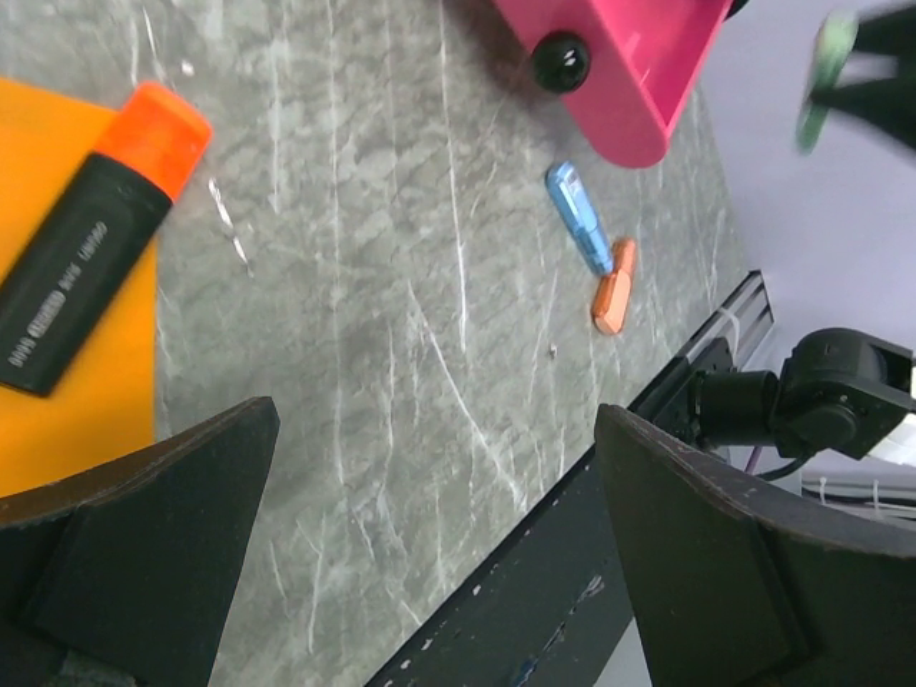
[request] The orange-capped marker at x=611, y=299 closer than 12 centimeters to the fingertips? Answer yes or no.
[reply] No.
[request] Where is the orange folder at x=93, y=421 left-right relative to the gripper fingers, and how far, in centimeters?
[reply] Left: 10.8 centimeters.
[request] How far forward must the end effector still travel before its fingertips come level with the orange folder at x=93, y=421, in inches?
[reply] 0.4 inches.
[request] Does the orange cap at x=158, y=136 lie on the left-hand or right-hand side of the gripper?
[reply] Left.
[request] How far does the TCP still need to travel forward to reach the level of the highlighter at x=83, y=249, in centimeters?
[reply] 4.4 centimeters.
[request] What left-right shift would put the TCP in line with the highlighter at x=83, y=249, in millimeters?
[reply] Left: 105 millimeters.
